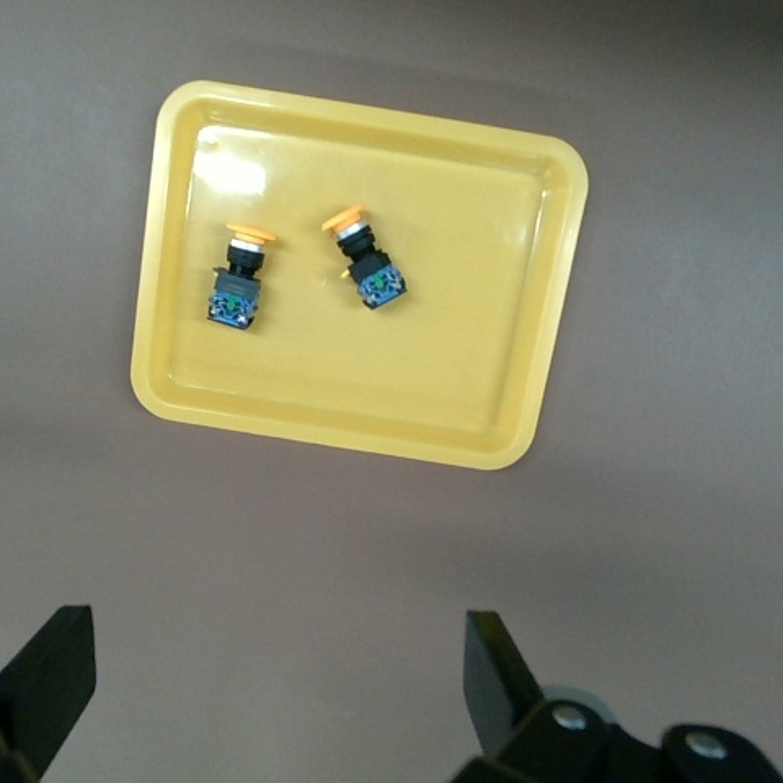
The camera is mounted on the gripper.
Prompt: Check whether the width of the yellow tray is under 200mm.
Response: No

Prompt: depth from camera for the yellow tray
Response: 537mm

